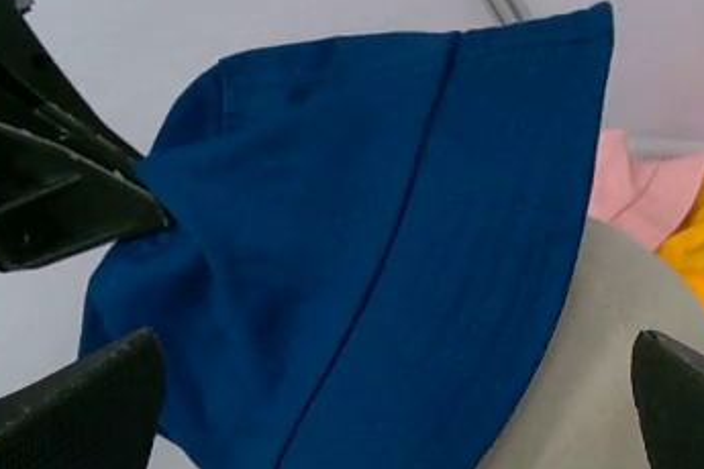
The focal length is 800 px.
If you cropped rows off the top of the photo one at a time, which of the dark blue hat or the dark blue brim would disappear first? The dark blue hat
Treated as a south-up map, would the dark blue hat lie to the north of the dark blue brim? No
